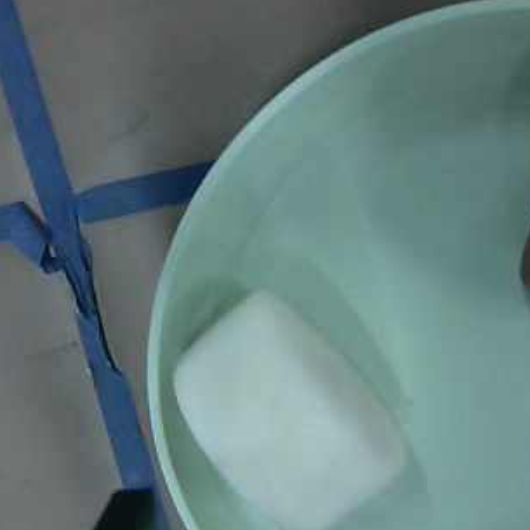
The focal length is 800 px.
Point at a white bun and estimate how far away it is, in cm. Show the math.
Location: (289, 412)
Edge pixels: (208, 328), (360, 506)
Span in pixels = √((360 − 208)² + (506 − 328)²) = 234 px
Actual span ≈ 6.3 cm
Depth = focal length × actual span / span in pixels = 800 × 6.3 / 234 = 21.5 cm
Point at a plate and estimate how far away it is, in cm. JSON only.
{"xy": [470, 372], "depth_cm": 22.8}
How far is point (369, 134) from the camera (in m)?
0.21
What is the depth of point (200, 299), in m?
0.21
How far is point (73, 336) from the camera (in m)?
0.22
